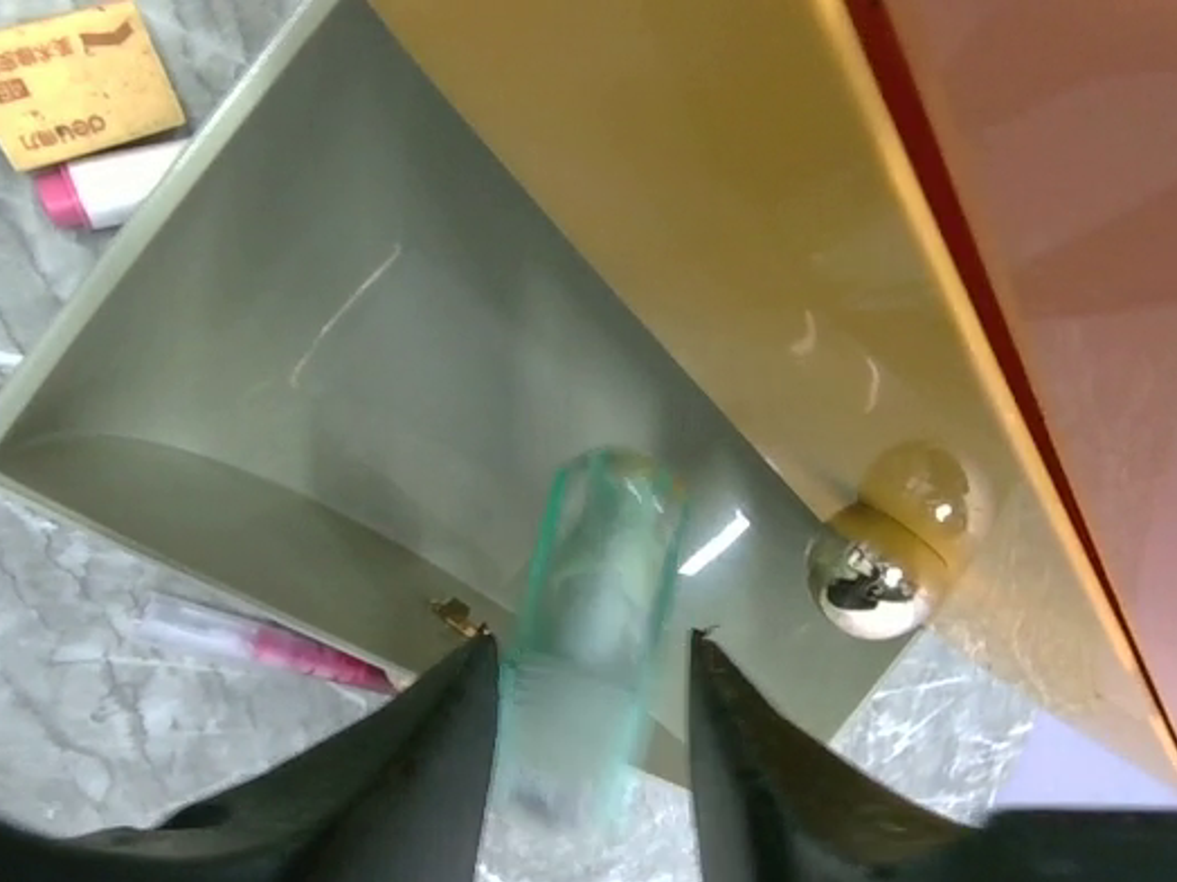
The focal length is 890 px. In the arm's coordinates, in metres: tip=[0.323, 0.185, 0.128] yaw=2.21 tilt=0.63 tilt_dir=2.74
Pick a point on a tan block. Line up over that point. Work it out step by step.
Tan block: pixel (73, 84)
Spot straight below the gripper: (586, 645)
Error right in the picture ≈ -0.047 m
Error up in the picture ≈ 0.079 m
Picture right, in the arm's axes = (cos(yaw), sin(yaw)) = (cos(2.21), sin(2.21)) = (-0.597, 0.803)
Picture up, in the arm's axes = (-sin(yaw), cos(yaw)) = (-0.803, -0.597)
Move = error right × picture right + error up × picture up = -0.047 × (-0.597, 0.803) + 0.079 × (-0.803, -0.597) = (-0.035, -0.085) m
Target = tip + move = (0.323, 0.185) + (-0.035, -0.085) = (0.288, 0.100) m
Distance to move = √((-0.035)² + (-0.085)²) = 0.092 m
Lined up already (within 0.02 m)? 0.092 ≥ 0.02, so no
